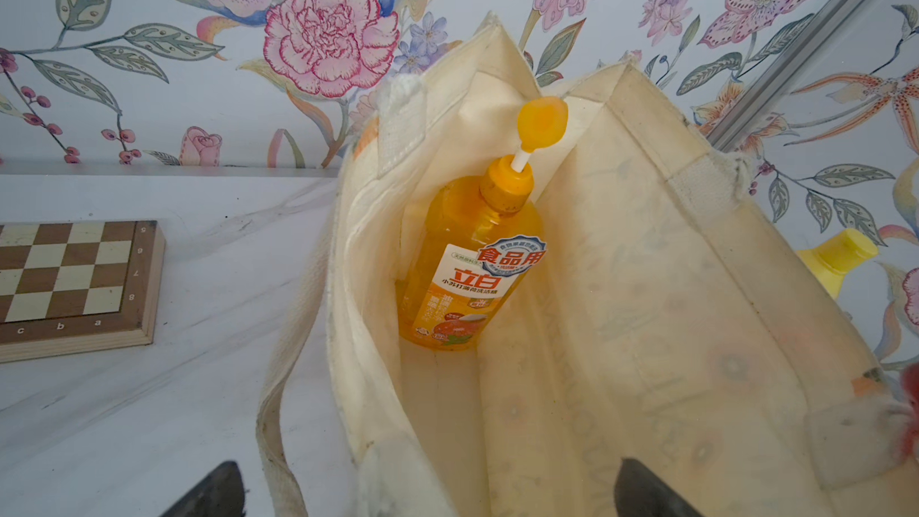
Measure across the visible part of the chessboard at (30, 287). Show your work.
Actual size ≈ 12.3 cm
Edge pixels: (28, 225), (33, 357)
Size in pixels = √((33 - 28)² + (357 - 225)²) = 132 px
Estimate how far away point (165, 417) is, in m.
0.326
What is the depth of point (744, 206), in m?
0.212
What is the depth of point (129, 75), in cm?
41.5
